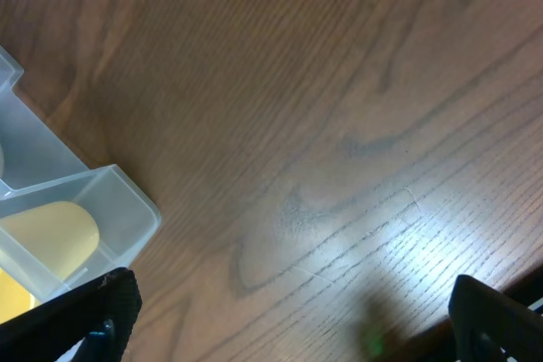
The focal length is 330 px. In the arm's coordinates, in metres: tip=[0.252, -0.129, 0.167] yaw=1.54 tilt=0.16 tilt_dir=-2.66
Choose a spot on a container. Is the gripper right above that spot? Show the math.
Container: pixel (45, 177)
Spot straight below the gripper: (308, 161)
Error right in the image ≈ -0.239 m
Error up in the image ≈ -0.022 m
Image right, in the arm's axes = (cos(yaw), sin(yaw)) = (cos(1.54), sin(1.54)) = (0.031, 1.000)
Image up, in the arm's axes = (-sin(yaw), cos(yaw)) = (-1.000, 0.031)
Move = error right × image right + error up × image up = -0.239 × (0.031, 1.000) + (-0.022) × (-1.000, 0.031) = (0.015, -0.240) m
Goal = tip + move = (0.252, -0.129) + (0.015, -0.240) = (0.267, -0.369) m
Length of the move = √(0.015² + (-0.240)²) = 0.240 m
Lined up (within 0.02 m)? 0.240 ≥ 0.02, so no
